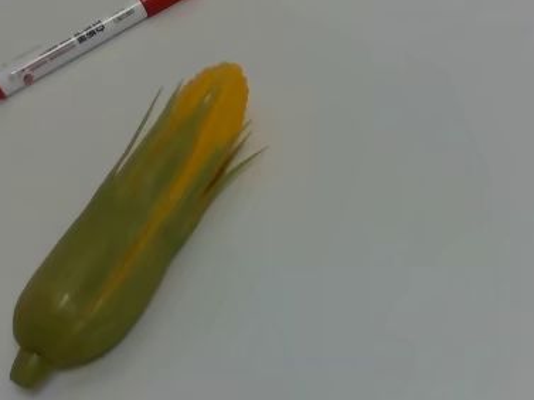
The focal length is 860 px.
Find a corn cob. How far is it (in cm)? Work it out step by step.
Position in the image: (133, 237)
Edges: (21, 385), (244, 76)
Size in pixels = sqrt((244 - 21)^2 + (385 - 76)^2) = 381 px
True size ≈ 20.3 cm
Distance from the camera = focal length * true size / size in pixels = 860 * 20.3 / 381 = 45.8 cm
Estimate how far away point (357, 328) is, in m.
0.43
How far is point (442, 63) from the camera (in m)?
0.55
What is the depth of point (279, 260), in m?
0.46
